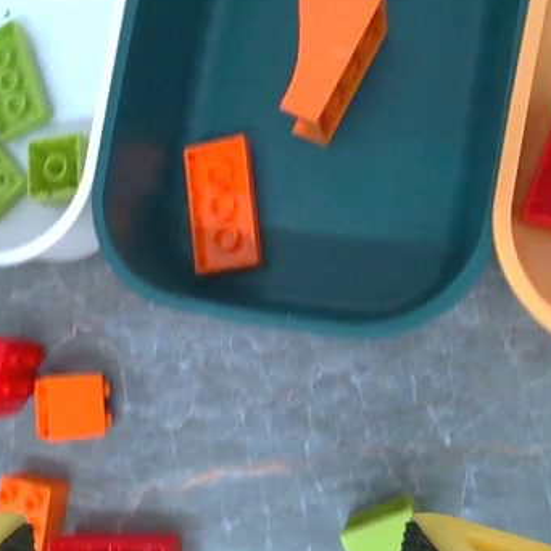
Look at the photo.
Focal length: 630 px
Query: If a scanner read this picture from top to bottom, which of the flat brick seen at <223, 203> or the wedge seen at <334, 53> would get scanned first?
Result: the wedge
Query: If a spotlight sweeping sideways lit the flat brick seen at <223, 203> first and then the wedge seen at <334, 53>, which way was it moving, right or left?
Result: right
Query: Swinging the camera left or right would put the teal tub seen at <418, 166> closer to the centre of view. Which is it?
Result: right
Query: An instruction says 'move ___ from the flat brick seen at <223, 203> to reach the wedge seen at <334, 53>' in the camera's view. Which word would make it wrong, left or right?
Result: left
